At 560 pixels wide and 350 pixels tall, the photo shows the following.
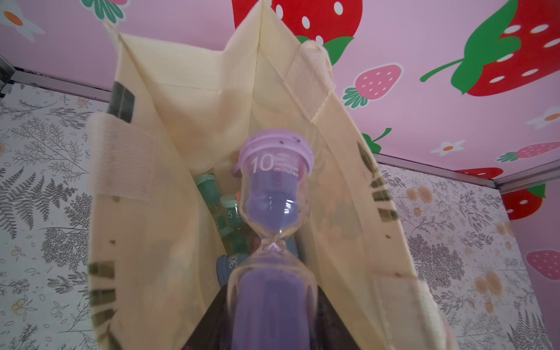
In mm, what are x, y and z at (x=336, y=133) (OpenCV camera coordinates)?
(48, -34, 149)

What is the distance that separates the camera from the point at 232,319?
0.232 ft

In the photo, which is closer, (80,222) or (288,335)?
(288,335)

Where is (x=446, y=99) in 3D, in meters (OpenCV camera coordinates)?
(0.296, -0.131, 0.333)

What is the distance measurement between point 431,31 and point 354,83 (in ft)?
0.34

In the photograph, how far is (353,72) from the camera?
1.007 ft

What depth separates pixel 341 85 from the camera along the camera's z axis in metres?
0.33

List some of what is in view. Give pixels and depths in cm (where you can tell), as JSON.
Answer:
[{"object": "purple hourglass", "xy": [274, 212]}, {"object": "canvas bag", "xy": [187, 90], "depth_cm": 14.0}]

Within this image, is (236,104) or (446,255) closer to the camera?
(236,104)

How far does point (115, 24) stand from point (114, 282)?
0.35 meters

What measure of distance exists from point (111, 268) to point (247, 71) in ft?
0.51

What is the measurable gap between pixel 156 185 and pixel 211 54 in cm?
8.6

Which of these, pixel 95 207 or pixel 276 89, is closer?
pixel 95 207

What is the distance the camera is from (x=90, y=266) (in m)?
0.08

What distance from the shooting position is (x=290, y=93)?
0.538 feet

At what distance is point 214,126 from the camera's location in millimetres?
189

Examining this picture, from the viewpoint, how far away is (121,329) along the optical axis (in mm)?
89

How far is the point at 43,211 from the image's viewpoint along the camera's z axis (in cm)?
28.6
